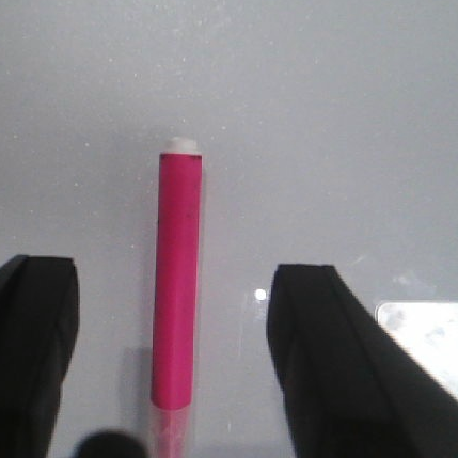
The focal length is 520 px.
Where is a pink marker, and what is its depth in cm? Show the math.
Position in the image: (182, 159)
Edges: (155, 297), (196, 298)
Size in the image = √((196 − 155)² + (298 − 297)²) = 41 px
Real size ≈ 1.4 cm
Distance from the camera = focal length × real size / size in the image = 520 × 1.4 / 41 = 17.8 cm
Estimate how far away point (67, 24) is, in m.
0.202
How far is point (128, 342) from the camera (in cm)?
20.1
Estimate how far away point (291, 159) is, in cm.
19.6
